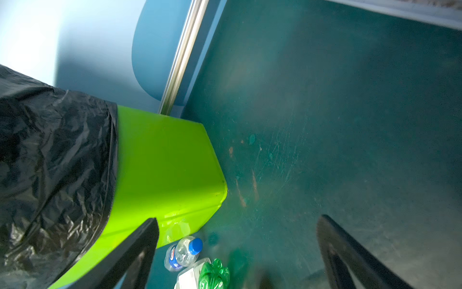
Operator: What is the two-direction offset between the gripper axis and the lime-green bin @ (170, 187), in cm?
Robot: You'd move 10.4 cm to the left and 12.3 cm down.
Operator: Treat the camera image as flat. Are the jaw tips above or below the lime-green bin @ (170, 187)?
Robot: The jaw tips appear below the lime-green bin @ (170, 187) in the camera image.
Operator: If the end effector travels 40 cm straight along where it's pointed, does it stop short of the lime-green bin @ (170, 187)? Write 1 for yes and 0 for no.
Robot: 0
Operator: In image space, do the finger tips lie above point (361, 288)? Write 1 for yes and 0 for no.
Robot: 1.
